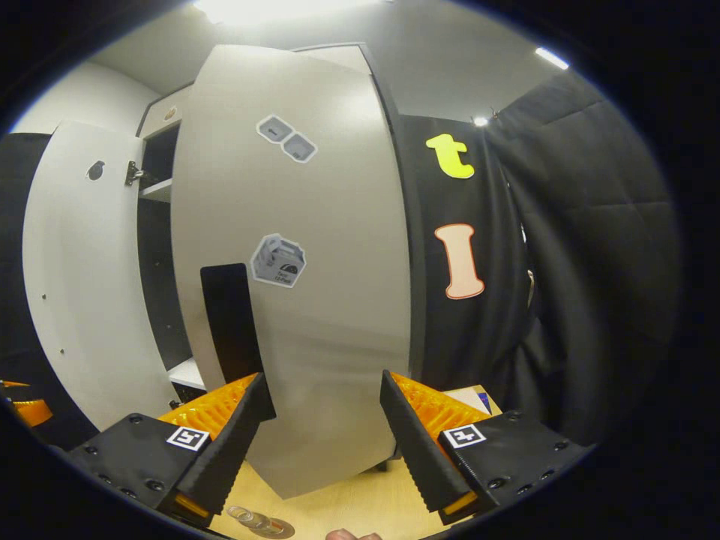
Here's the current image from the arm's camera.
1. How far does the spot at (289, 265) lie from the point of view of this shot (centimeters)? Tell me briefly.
Estimated at 27.5 cm.
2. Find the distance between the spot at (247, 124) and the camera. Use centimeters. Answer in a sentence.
The depth is 25.1 cm.
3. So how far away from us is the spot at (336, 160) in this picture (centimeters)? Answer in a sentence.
Its depth is about 27.1 cm.
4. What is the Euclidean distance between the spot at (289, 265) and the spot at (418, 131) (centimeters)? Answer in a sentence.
I'd say 98.3 cm.
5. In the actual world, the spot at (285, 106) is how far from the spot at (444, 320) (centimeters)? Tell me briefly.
85.8 cm or so.
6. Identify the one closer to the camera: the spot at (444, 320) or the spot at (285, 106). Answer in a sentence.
The spot at (285, 106) is in front.
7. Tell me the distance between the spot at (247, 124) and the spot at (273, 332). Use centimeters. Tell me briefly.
About 33.5 cm, straight-line.
